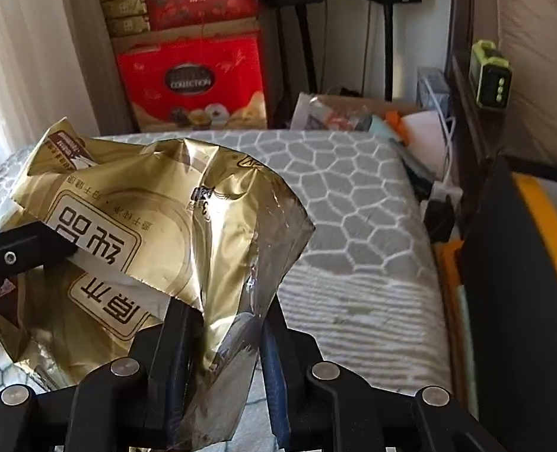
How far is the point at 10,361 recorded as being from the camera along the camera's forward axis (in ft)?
0.69

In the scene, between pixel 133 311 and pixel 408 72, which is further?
pixel 408 72

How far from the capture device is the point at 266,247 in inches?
4.23

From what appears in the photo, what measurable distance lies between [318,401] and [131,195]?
0.324 ft

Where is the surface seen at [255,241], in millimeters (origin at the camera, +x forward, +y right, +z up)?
(104, -6, -5)

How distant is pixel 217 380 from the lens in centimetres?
9.8

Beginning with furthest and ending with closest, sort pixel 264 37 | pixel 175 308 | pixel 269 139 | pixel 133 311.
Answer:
pixel 264 37, pixel 269 139, pixel 133 311, pixel 175 308

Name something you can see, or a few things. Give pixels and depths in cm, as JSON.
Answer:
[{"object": "black panel", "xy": [524, 314], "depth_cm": 19.5}, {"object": "gold foil bag", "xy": [143, 226], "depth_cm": 12.5}]

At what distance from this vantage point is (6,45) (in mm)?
474

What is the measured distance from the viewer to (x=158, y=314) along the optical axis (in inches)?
5.13

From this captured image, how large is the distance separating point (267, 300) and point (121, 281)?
6.3 cm

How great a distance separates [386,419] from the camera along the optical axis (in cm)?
7.3

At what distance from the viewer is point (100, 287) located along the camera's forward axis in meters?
0.13

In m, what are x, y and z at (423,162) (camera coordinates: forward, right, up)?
(0.729, 0.313, 0.129)

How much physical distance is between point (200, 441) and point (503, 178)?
0.917ft

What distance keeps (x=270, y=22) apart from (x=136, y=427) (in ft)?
3.12

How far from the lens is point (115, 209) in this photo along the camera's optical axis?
128 mm

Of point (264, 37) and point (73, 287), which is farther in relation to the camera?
point (264, 37)
